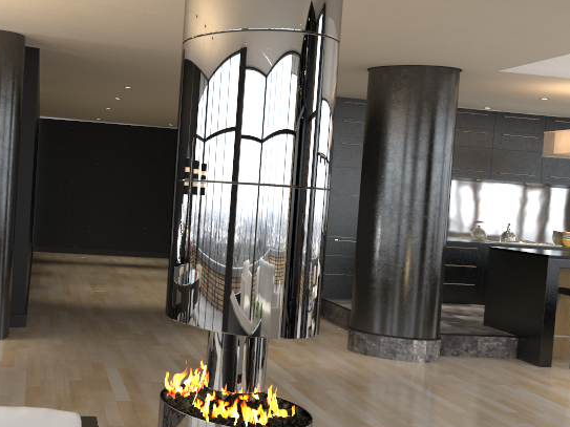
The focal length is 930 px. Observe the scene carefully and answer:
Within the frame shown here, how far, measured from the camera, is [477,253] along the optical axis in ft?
39.8

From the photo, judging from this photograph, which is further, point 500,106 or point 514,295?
point 500,106

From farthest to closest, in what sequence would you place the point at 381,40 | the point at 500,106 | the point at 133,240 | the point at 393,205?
the point at 133,240
the point at 500,106
the point at 393,205
the point at 381,40

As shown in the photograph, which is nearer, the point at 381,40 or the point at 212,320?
the point at 212,320

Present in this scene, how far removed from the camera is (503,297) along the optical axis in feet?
31.8

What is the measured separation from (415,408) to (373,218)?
2.56 metres

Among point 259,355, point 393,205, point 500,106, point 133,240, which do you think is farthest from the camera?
point 133,240

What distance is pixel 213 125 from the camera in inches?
145

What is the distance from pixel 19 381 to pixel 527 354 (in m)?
5.01

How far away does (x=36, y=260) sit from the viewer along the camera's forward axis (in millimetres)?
16561

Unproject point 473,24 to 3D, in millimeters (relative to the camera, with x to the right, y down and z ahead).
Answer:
(1314, -1318, 6618)

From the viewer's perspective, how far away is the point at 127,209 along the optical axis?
62.7 feet

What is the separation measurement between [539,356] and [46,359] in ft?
15.1

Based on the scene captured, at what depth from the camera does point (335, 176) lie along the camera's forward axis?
11.6 m

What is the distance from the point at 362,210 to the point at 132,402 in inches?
141

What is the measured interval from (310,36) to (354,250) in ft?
27.0

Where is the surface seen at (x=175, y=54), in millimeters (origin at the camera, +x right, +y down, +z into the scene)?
(-1042, -1517, 8818)

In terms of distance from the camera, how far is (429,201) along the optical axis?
8.65 meters

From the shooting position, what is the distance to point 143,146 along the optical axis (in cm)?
1915

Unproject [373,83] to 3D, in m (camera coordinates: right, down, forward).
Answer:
(0.83, -1.24, 8.94)

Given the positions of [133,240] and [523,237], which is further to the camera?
[133,240]

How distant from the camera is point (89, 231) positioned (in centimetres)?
1892

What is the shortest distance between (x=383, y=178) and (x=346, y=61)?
1144mm
